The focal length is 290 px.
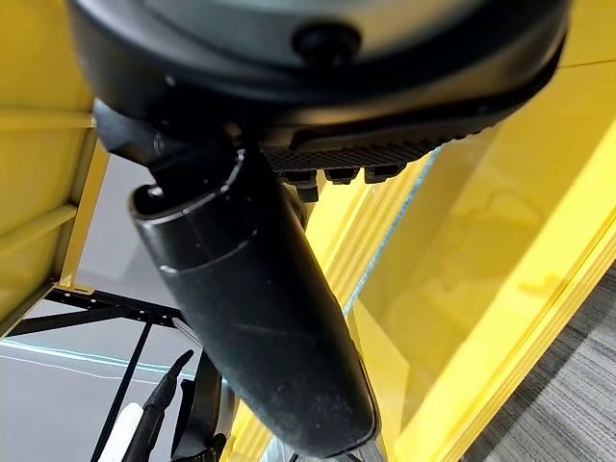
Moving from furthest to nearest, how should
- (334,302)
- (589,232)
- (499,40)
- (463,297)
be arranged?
(463,297), (589,232), (334,302), (499,40)

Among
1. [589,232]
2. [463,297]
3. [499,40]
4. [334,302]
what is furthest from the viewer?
[463,297]

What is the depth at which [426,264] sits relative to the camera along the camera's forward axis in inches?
24.25

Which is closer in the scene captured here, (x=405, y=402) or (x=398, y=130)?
(x=398, y=130)

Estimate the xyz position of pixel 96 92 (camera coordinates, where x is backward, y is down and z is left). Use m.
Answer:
(-0.056, -0.028, 0.040)

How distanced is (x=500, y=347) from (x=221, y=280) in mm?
524

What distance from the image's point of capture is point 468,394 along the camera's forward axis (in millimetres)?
483

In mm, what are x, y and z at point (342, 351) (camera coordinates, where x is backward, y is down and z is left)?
(-79, 30, -9)

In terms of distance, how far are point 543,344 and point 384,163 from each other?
505 millimetres

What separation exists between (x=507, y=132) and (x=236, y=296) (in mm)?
618

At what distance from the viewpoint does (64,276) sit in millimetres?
666

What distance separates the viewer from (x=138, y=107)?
55 mm

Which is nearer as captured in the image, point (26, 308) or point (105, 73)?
point (105, 73)

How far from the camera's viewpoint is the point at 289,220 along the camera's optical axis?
70mm

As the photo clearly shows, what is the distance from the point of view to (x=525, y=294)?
438 mm

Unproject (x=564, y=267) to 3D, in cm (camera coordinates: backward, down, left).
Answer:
(-40.4, 3.8, -35.9)

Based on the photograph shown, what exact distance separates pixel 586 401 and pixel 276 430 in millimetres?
699

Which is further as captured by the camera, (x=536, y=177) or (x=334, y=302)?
(x=536, y=177)

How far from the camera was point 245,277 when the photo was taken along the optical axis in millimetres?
65

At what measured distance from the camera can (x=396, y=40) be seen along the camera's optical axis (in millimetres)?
47

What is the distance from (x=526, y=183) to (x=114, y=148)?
22.68 inches

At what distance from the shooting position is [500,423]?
621mm

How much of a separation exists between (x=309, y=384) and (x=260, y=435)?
40.2 centimetres
